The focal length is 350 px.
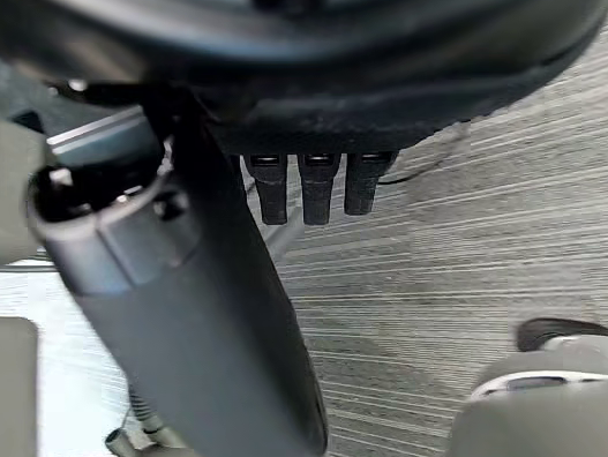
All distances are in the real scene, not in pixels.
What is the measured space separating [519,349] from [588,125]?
12.91 inches

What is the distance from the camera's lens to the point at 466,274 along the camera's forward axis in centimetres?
56.5

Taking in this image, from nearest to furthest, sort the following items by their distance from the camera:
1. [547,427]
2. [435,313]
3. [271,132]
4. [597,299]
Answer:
[271,132] < [547,427] < [597,299] < [435,313]

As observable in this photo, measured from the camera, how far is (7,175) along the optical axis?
0.170 metres

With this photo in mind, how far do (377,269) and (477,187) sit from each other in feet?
0.713

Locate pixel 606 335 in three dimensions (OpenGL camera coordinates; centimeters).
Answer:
(39.6, -14.0, -45.2)

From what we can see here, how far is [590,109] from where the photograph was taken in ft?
1.622

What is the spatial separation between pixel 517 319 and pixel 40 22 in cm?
61.3

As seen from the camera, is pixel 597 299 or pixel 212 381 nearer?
pixel 212 381

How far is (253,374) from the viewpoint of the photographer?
59 mm

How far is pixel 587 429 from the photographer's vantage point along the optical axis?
15.9 centimetres

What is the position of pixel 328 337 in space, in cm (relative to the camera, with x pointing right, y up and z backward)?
(5.1, -22.9, -70.7)

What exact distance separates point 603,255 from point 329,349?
47.1 centimetres

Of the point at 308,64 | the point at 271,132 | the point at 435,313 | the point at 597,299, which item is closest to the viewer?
the point at 308,64

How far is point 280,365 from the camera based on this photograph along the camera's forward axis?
0.064 meters

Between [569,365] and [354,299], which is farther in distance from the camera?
[354,299]

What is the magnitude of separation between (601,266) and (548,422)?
40.9 cm

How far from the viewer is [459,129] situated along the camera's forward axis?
593 millimetres

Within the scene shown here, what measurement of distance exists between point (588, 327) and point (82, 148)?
1.983 ft

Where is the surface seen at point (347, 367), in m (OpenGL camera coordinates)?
(0.088, -0.278, -0.674)

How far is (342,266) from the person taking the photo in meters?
0.704

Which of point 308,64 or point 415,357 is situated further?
point 415,357

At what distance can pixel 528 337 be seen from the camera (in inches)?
19.61
